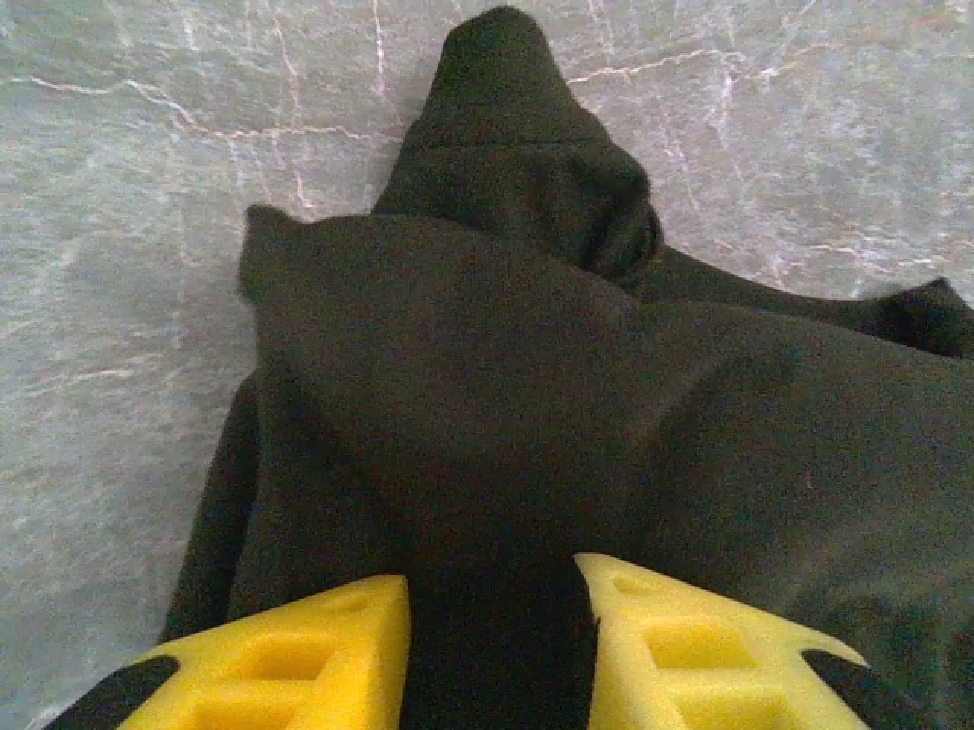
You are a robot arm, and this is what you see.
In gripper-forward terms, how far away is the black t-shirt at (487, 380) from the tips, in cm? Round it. about 1 cm
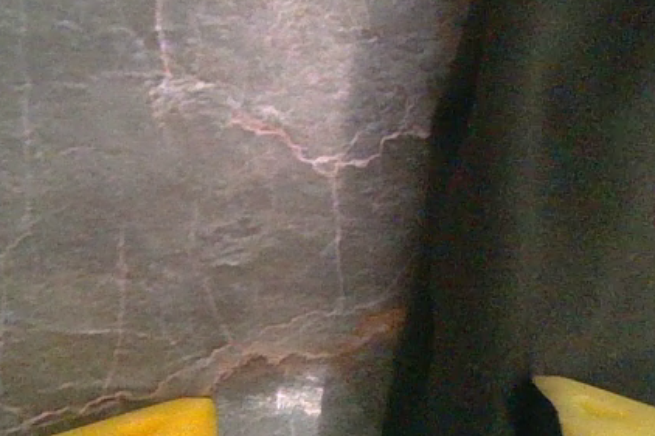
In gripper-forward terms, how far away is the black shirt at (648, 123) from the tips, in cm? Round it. about 4 cm
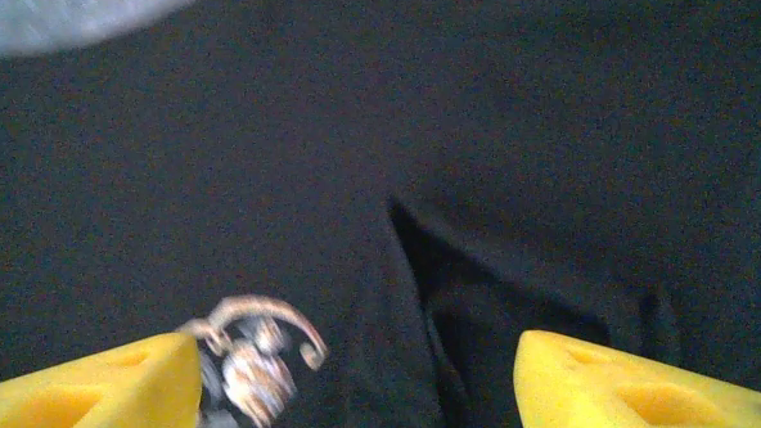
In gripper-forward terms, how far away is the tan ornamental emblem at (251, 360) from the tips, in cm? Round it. about 9 cm
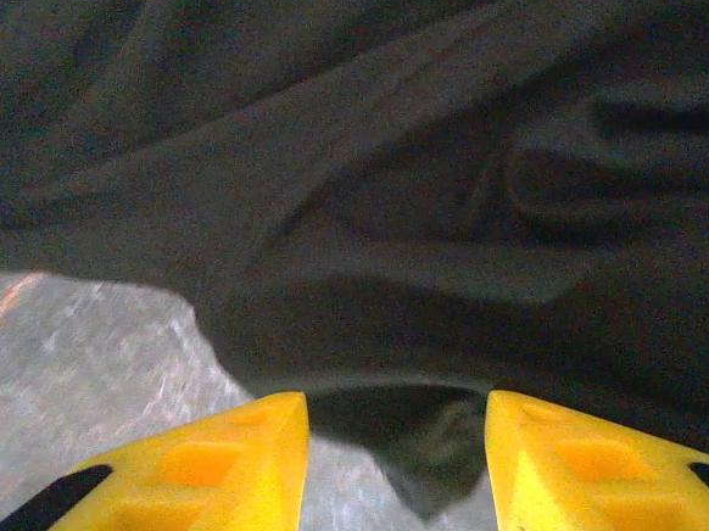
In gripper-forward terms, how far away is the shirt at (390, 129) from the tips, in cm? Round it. about 4 cm
